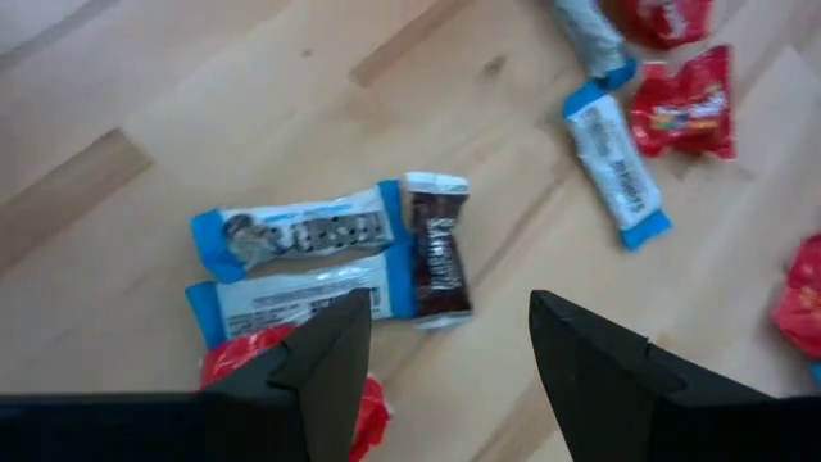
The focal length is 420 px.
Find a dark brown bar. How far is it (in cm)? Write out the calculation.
Pixel: (438, 250)
Opposite edges: (436, 173), (447, 316)
Apparent span = sqrt((447 - 436)^2 + (316 - 173)^2) = 143 px
Physical span ≈ 6.7 cm
Depth = focal length * physical span / apparent span = 420 * 6.7 / 143 = 19.7 cm
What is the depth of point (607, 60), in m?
0.232
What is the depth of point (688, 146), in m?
0.249
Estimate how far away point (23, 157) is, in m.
0.168
